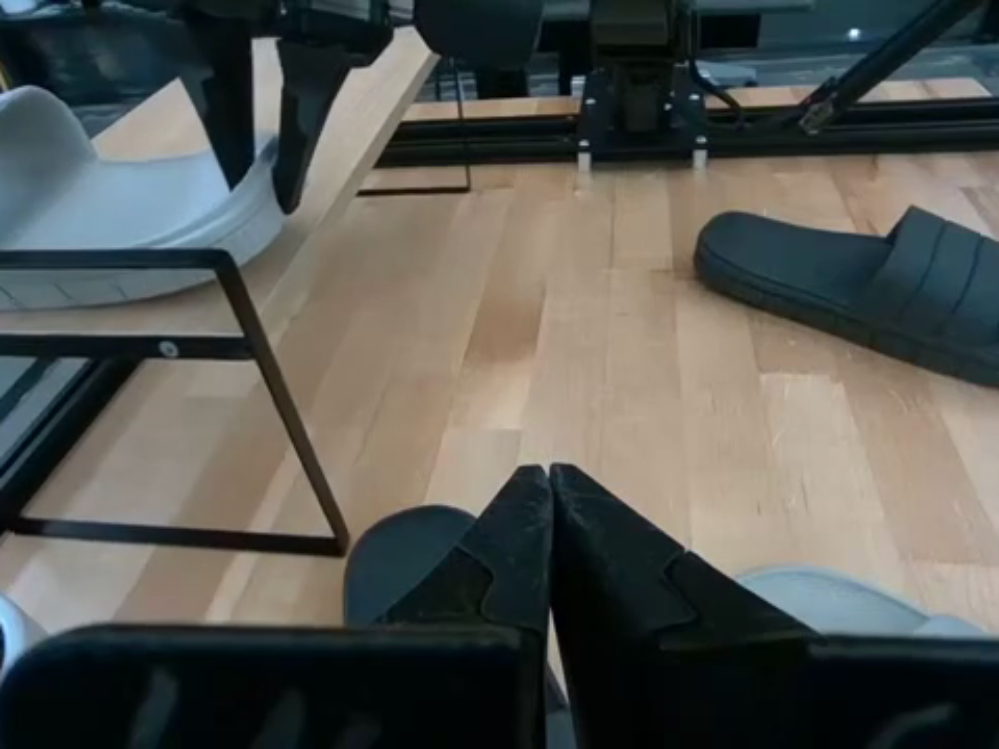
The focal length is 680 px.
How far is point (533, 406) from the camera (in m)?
0.42
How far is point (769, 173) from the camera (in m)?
0.61
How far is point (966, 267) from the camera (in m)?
0.39
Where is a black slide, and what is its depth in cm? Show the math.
Location: (918, 292)
Edge pixels: (882, 352), (932, 216)
Span in the image = sqrt((932 - 882)^2 + (352 - 216)^2) = 145 px
Actual span: about 8.9 cm
Depth = focal length * actual span / span in the image = 680 * 8.9 / 145 = 41.7 cm
